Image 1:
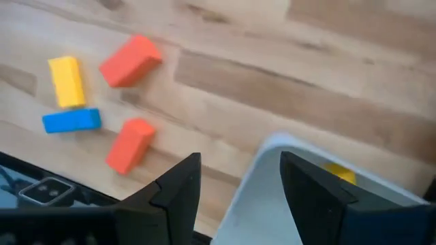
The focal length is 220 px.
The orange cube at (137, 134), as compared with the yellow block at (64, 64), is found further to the right in the image.
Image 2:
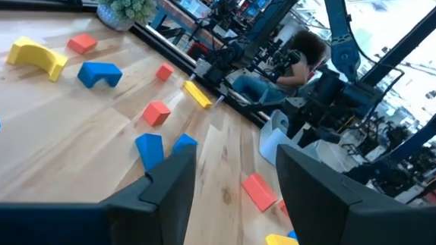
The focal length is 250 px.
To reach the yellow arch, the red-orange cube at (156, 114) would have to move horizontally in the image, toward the left.
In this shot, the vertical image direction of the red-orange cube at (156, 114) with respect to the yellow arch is down.
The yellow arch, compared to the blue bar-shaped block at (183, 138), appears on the left side in the image.
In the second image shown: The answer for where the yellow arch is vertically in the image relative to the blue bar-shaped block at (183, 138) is up.
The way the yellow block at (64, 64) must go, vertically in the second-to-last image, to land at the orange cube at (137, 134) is down.
